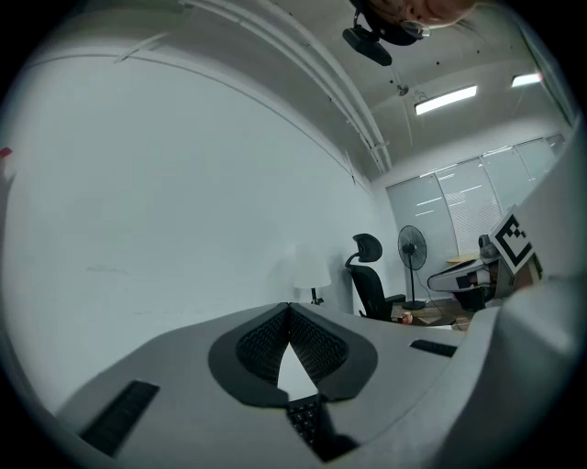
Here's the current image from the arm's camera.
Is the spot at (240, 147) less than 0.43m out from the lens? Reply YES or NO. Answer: NO
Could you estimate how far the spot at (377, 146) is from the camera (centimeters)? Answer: The camera is 192.7cm from the spot at (377, 146).
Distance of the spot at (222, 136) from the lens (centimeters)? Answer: Depth: 51.7cm.
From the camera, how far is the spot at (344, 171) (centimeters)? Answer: Approximately 165.6cm.
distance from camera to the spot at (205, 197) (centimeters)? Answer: It's 43.2cm away.
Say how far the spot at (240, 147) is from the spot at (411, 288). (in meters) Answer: 3.485m or so.
